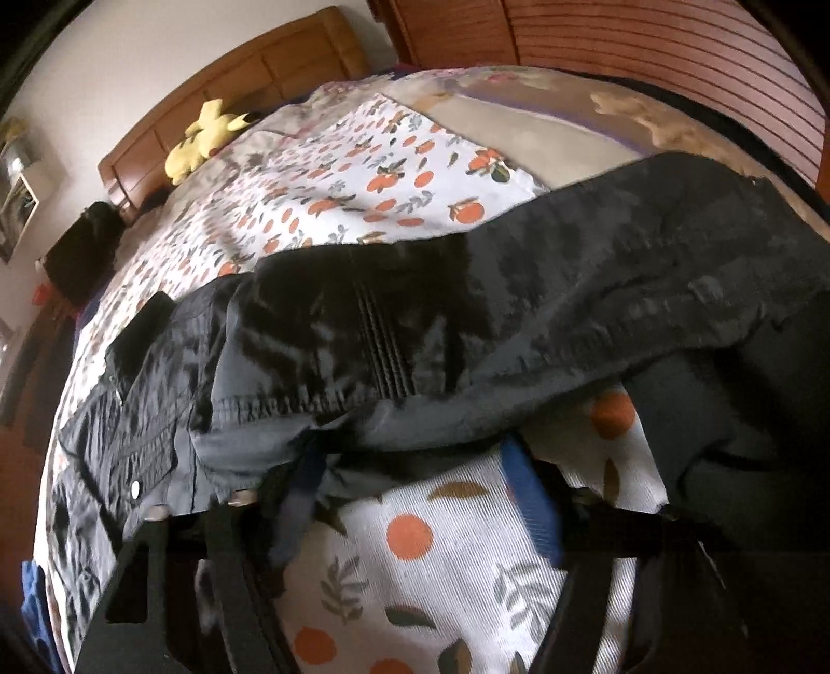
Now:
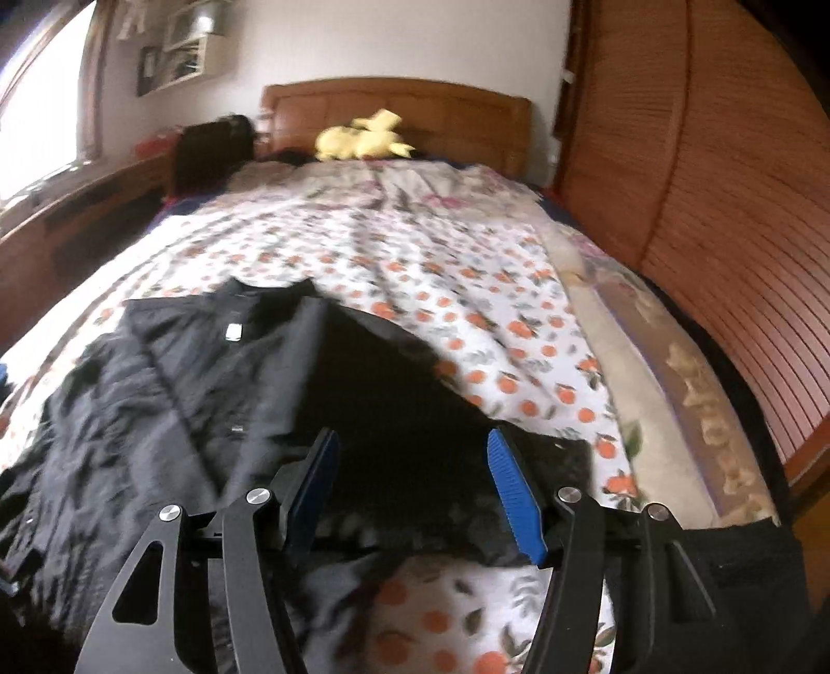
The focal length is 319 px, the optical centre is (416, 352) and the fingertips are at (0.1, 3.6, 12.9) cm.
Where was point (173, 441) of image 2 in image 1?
[102, 540]
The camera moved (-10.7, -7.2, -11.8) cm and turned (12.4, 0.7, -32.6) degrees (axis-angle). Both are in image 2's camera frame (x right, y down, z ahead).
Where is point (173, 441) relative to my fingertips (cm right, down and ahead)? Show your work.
Same point in image 1: (102, 540)
Lens distortion: too large to triangulate
Depth by eye ≈ 22.9 cm
Right of the camera ≈ -23.1 cm
Down from the camera ≈ 8.5 cm
From the fingertips = (right, down, depth) - fingertips = (-23.1, 8.5, 22.9) - (0.1, 3.6, 12.9) = (-23.2, 4.9, 10.0) cm
Between the fingers? no
